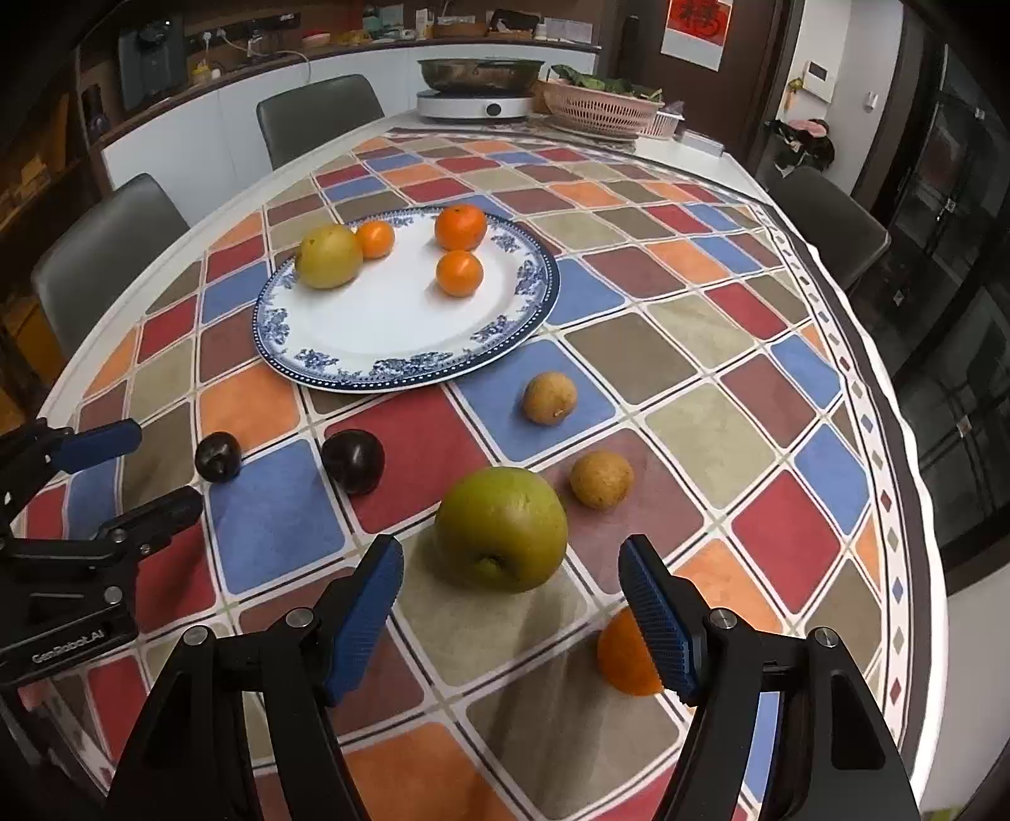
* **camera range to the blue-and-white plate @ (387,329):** 22.9 cm.
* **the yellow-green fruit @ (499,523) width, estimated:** 4.7 cm.
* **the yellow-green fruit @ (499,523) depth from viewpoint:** 12.4 cm.
